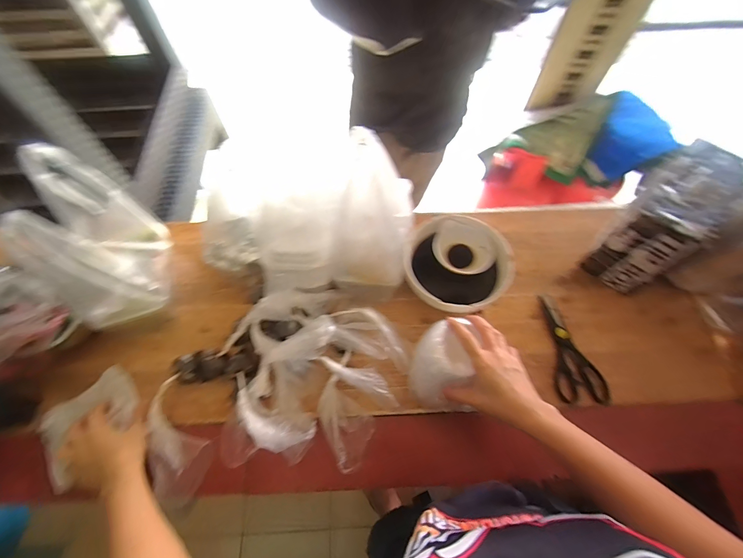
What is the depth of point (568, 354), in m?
0.58
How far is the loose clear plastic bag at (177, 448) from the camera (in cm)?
51.8
